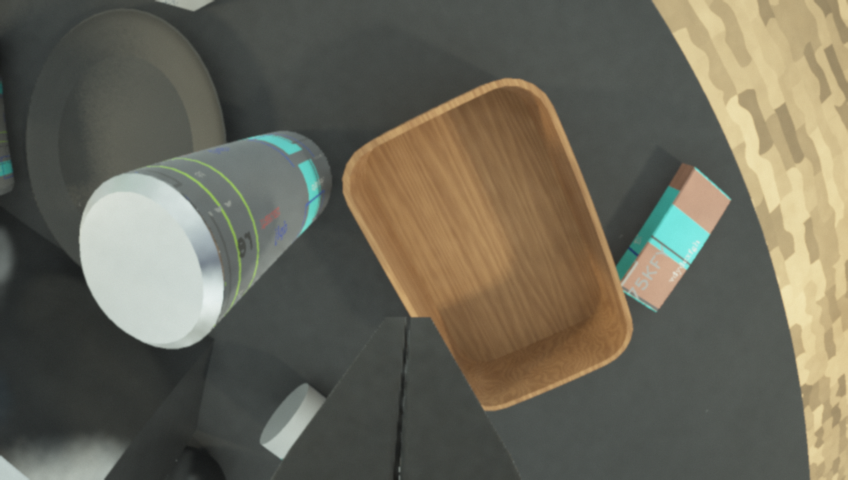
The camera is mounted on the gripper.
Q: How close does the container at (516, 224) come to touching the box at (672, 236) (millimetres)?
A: 4 mm.
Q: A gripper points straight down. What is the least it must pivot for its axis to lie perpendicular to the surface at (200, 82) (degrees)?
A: 22 deg.
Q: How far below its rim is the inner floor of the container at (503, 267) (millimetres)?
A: 43 mm.
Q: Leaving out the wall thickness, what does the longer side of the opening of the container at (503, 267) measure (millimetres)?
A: 143 mm.
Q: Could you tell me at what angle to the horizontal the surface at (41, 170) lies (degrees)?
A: 21 deg.
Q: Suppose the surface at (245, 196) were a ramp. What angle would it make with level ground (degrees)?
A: 90 deg.
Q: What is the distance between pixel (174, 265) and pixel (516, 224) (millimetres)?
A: 173 mm.
